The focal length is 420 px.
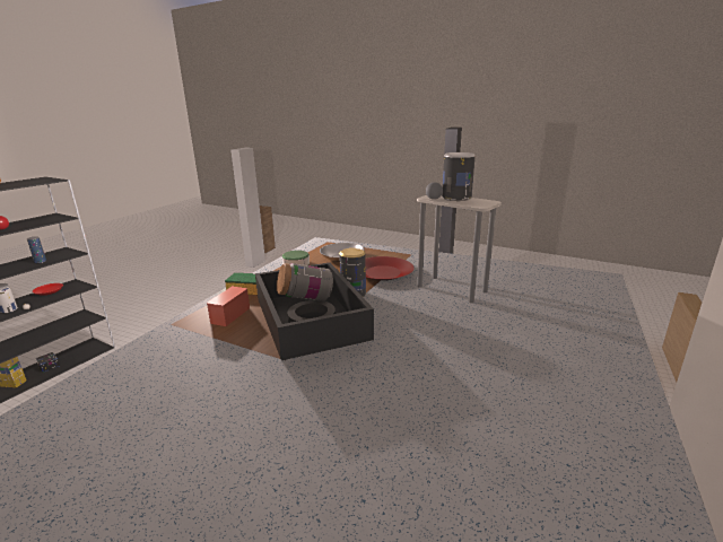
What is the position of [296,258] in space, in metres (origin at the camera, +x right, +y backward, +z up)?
(-0.199, -1.284, 0.040)

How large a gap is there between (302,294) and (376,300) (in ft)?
0.688

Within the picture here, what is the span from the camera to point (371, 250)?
1448mm

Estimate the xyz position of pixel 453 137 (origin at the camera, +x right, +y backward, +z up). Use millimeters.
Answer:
(569, -2592, 827)

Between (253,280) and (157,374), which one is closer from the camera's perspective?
(157,374)

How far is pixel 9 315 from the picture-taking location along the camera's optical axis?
2.081m

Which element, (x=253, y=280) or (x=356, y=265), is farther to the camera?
(x=253, y=280)

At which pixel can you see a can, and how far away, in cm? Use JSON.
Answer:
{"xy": [458, 176], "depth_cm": 100.8}

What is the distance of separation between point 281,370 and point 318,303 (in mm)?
241

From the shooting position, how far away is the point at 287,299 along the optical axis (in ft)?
3.561

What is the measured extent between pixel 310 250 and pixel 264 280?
40.8cm

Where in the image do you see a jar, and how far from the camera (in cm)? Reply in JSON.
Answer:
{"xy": [305, 281], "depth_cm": 95.6}

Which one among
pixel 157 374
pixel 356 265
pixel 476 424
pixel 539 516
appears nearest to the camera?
pixel 539 516

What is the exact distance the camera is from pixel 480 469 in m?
0.580

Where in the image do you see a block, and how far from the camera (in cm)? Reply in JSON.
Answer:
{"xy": [228, 306], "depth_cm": 96.7}

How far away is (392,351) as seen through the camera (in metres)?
0.857

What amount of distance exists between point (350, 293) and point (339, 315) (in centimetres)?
12.9

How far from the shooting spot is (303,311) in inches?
39.68

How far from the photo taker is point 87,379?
30.93 inches

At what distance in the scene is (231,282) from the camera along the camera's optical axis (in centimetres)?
112.2
